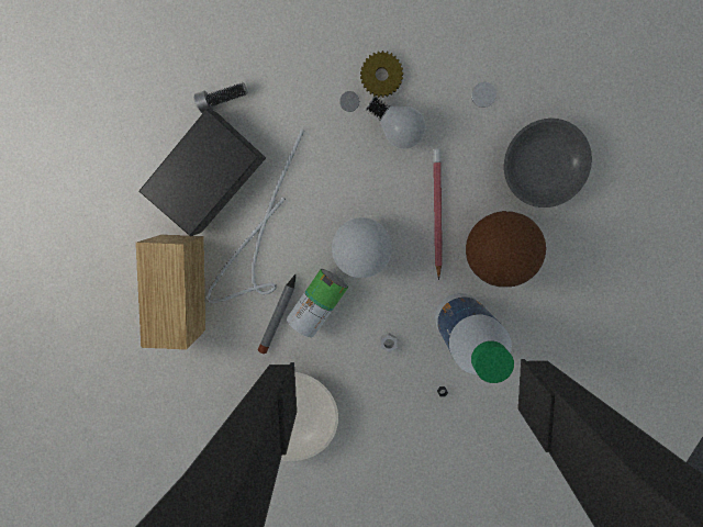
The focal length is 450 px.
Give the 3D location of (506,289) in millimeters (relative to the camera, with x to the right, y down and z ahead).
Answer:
(158, 26, 458)

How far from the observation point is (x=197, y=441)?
1.625 ft

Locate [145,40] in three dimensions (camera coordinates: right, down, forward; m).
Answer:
(-0.190, -0.207, 0.416)

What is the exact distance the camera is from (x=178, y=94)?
42.5 centimetres

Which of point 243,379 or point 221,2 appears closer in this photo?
point 221,2

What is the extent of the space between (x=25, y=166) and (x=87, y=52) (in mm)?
127

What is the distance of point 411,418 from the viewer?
48.7cm

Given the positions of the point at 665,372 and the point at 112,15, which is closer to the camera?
the point at 112,15

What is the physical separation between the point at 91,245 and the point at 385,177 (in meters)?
0.30

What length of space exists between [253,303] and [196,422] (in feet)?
0.49

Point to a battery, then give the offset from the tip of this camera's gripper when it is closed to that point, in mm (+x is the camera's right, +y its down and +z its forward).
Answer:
(316,303), offset (-49, 2, 296)

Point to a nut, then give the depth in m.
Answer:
(391,346), 0.466 m

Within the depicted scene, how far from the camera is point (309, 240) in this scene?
451 millimetres

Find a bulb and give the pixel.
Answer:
(399, 123)

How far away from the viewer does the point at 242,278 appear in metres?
0.46

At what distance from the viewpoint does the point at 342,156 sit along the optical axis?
43.4 cm

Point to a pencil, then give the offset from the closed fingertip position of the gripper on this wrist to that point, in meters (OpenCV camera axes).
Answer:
(437, 210), offset (0.067, -0.088, 0.303)

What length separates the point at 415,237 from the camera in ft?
1.47

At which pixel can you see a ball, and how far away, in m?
(361, 247), 0.394 m

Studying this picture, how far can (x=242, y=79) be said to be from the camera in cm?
42.2

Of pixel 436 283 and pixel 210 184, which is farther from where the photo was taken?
pixel 436 283

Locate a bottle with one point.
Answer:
(475,337)

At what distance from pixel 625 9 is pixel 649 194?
171 millimetres
